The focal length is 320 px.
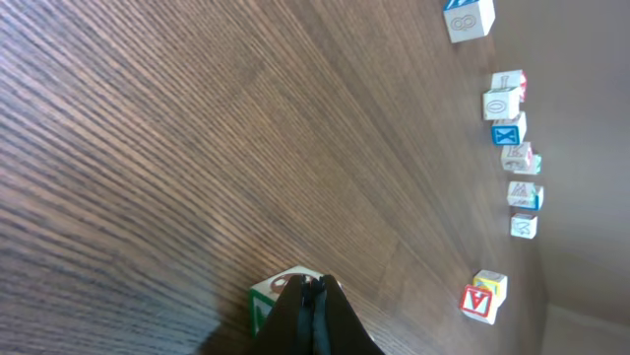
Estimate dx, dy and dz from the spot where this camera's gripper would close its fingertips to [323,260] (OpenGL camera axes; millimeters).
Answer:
(5, -13, -86)

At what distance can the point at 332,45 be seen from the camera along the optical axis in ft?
0.566

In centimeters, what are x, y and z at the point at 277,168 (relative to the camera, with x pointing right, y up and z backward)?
(-1.8, 0.5, -15.2)

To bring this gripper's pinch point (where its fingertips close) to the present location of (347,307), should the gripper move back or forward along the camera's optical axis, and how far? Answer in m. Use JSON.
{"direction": "back", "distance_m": 0.023}

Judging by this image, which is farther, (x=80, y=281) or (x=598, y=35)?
(x=598, y=35)

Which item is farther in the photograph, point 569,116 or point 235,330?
point 569,116

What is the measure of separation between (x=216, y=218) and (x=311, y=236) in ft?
0.193

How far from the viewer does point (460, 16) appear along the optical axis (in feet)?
0.858

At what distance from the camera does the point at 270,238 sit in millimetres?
152

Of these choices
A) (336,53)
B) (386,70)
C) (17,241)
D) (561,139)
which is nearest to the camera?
(17,241)

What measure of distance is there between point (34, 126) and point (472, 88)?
354 millimetres

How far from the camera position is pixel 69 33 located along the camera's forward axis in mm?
91

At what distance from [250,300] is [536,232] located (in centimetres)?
71.7

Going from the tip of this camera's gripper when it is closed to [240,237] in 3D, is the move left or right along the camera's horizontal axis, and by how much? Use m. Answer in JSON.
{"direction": "left", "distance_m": 0.032}

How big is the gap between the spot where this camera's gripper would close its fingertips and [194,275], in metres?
0.056

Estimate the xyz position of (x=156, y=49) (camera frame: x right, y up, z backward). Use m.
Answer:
(-0.055, 0.044, -0.109)

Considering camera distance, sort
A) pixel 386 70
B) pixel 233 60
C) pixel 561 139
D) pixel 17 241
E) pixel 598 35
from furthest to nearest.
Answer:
pixel 561 139
pixel 598 35
pixel 386 70
pixel 233 60
pixel 17 241

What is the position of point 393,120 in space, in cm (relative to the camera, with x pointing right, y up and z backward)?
(5.4, 4.0, -22.4)

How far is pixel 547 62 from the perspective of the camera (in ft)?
1.205

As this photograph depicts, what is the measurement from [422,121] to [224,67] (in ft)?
0.584

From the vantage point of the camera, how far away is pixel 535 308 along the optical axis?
29.78 inches

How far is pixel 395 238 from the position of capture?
0.238 m

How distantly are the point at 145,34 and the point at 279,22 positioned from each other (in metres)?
0.061

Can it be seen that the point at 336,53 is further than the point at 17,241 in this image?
Yes

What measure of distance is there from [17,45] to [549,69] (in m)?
0.468

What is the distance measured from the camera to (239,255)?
140 millimetres

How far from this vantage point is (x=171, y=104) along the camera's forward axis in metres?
0.114
